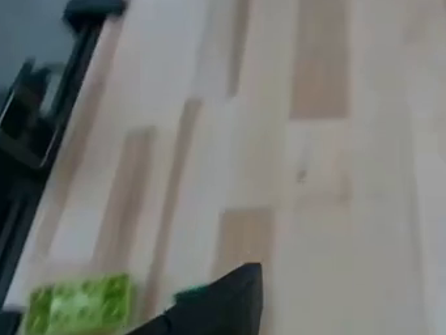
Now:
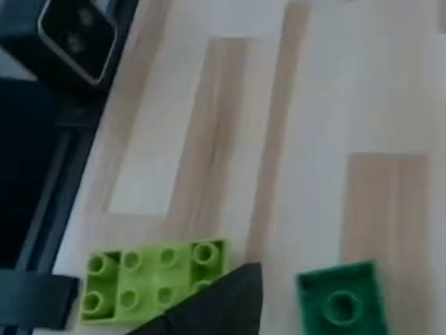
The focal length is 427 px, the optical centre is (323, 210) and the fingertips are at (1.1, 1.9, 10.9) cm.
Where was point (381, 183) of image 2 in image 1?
[242, 230]
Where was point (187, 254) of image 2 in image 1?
[100, 284]
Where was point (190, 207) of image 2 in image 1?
[108, 251]
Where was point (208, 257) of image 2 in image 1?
[113, 285]
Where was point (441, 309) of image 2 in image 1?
[277, 323]
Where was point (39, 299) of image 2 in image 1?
out of view
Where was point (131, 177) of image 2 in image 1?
[66, 232]
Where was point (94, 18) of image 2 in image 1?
[38, 121]
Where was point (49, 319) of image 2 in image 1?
out of view
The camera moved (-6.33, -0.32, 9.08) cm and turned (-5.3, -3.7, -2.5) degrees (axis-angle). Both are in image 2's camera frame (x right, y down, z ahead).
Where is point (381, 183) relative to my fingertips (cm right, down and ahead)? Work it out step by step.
Same point in image 1: (242, 230)
Lens distortion: small
With the camera's turn undone = (242, 230) rotated by (5.3, 3.7, 2.5) degrees = (270, 188)
Parallax in x = 270 - 381 = -111 px
Pixels from centre = 270 - 323 = -53 px
Depth = (focal length * move right - pixels from centre * move ahead) / parallax = (427 * (-6.33) - (-53) * 9.08) / (-111) = (-2702.91 - (-481.24)) / (-111) = -2221.67 / (-111) = 20.0 cm
Right of the camera = (x - centre x) * depth / focal length = (381 - 323) * 20.0 / 427 = 2.7 cm
Down from the camera = (y - centre y) * depth / focal length = (183 - 210) * 20.0 / 427 = -1.3 cm
From the fingertips = (right, down, depth) - fingertips = (2.7, -1.3, 20.0) - (1.1, 1.9, 10.9) = (1.6, -3.2, 9.1) cm
Between the fingers? no
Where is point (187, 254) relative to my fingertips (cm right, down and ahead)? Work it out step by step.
Same point in image 1: (100, 284)
Lens distortion: small
With the camera's turn undone = (100, 284) rotated by (5.3, 3.7, 2.5) degrees = (134, 233)
Parallax in x = 134 - 187 = -53 px
Pixels from centre = 134 - 323 = -189 px
Depth = (focal length * move right - pixels from centre * move ahead) / parallax = (427 * (-6.33) - (-189) * 9.08) / (-53) = (-2702.91 - (-1716.12)) / (-53) = -986.79 / (-53) = 18.6 cm
Right of the camera = (x - centre x) * depth / focal length = (187 - 323) * 18.6 / 427 = -5.9 cm
Down from the camera = (y - centre y) * depth / focal length = (254 - 210) * 18.6 / 427 = 1.9 cm
From the fingertips = (right, down, depth) - fingertips = (-5.9, 1.9, 18.6) - (1.1, 1.9, 10.9) = (-7.0, 0.0, 7.7) cm
Between the fingers? no
